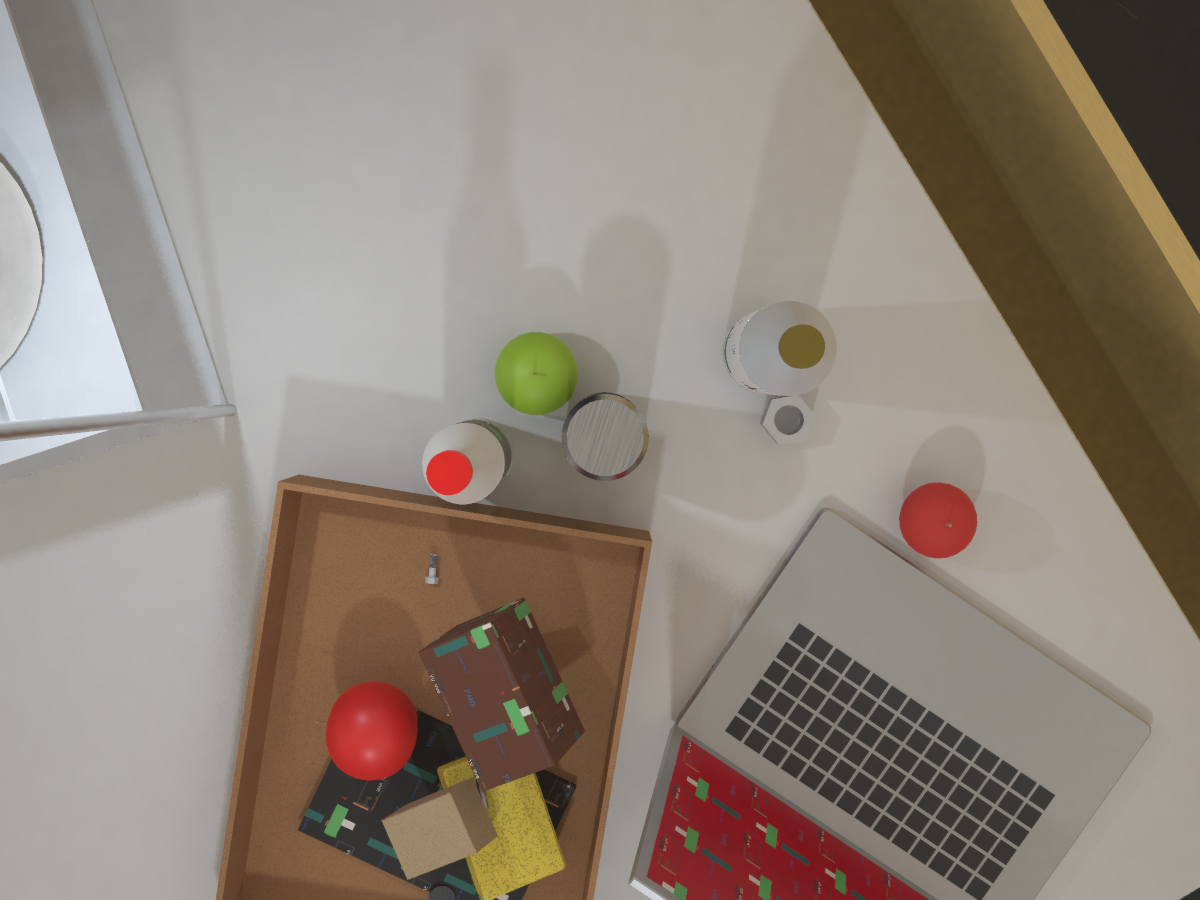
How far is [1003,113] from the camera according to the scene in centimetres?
112.2

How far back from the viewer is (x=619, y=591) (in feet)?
3.76

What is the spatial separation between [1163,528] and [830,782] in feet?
1.57

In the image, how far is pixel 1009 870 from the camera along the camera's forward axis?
1150 mm

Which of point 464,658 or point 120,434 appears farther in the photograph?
point 120,434

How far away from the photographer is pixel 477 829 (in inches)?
41.80

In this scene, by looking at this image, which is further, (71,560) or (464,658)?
(71,560)

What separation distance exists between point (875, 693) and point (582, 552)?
0.27 meters

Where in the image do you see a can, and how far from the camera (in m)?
(605,436), 1.020 m

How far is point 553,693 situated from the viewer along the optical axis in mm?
1065

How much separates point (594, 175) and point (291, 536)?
394mm

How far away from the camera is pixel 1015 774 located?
45.07 inches

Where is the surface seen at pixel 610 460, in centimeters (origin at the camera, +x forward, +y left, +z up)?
(102.1, -0.8, -0.8)

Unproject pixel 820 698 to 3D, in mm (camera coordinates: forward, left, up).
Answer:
(1141, -186, -210)

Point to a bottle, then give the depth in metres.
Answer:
(467,460), 0.918 metres

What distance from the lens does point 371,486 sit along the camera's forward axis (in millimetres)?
1142

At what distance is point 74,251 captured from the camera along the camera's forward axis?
36.26 inches

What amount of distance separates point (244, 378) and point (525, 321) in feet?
0.79
